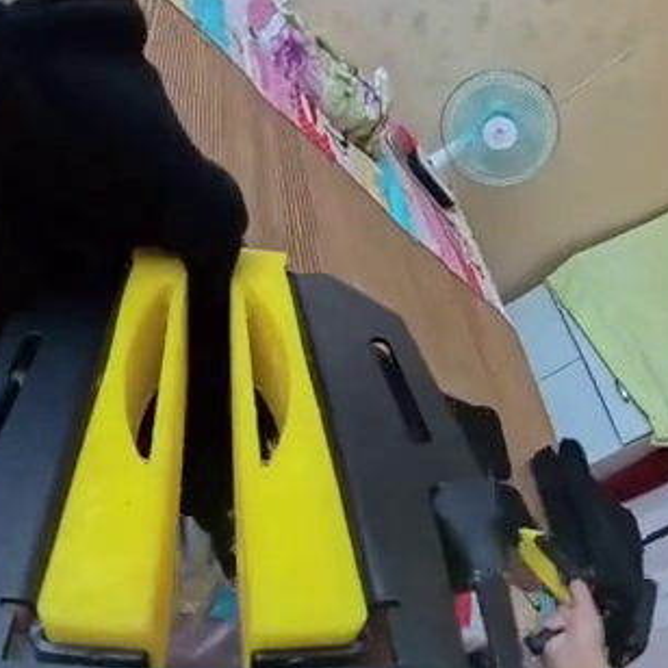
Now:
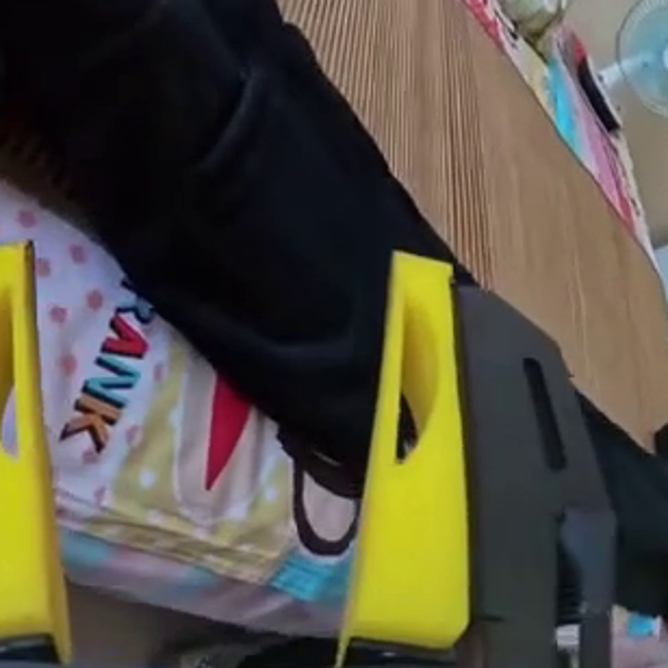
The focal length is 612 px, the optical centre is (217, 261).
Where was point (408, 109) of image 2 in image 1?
[254, 238]
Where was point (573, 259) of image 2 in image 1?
[420, 331]
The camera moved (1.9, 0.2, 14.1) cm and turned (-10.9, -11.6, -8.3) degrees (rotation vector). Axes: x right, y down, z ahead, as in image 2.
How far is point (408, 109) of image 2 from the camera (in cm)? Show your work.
Match in image 1: (254, 238)
Lens distortion: too large to triangulate
Estimated depth ~ 66.0 cm
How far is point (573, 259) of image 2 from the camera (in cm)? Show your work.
Match in image 1: (420, 331)
Lens distortion: too large to triangulate
Estimated depth ~ 93.0 cm
